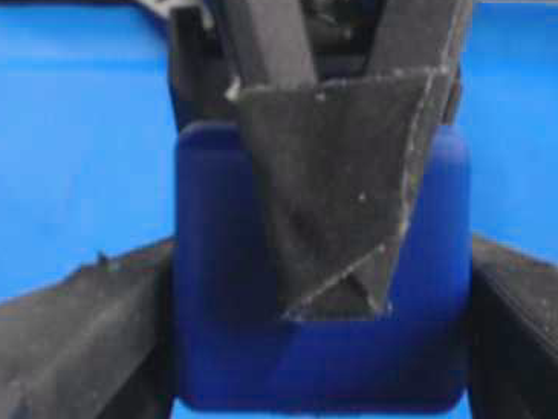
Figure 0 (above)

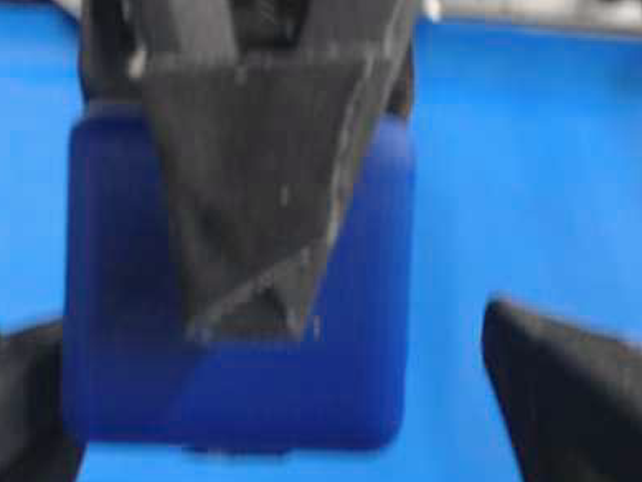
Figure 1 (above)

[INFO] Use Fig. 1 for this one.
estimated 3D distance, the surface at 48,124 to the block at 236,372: 49.5 cm
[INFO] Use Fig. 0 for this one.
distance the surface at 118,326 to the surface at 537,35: 57.5 cm
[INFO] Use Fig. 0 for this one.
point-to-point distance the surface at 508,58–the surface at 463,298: 52.4 cm
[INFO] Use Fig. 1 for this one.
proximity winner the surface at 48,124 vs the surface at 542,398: The surface at 542,398
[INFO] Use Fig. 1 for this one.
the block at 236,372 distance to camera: 11.2 cm
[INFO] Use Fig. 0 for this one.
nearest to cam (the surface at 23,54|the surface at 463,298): The surface at 463,298
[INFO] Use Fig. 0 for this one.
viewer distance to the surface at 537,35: 64.3 cm
